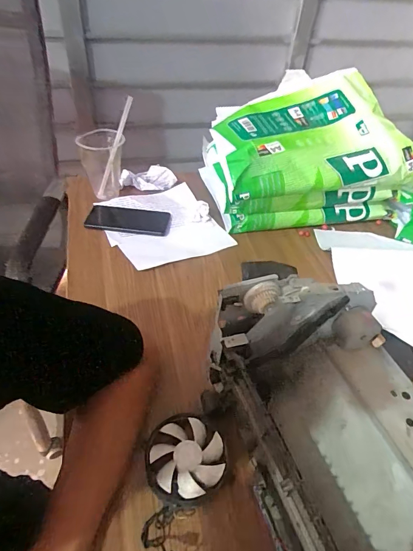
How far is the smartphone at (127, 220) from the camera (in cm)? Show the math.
Edge pixels: (87, 216), (170, 225)
Physical span parallel to the image plane: about 16.6 cm
Apparent span = sqrt((170 - 87)^2 + (225 - 216)^2) = 83 px
Focal length: about 370 px
Distance from the camera = focal length * physical span / apparent span = 370 * 16.6 / 83 = 74.0 cm
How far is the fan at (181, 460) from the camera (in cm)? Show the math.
Edge pixels: (185, 413), (185, 506)
Physical span parallel to the image plane: about 10.6 cm
Apparent span = 506 - 413 = 93 px
Distance from the camera = focal length * physical span / apparent span = 370 * 10.6 / 93 = 42.2 cm
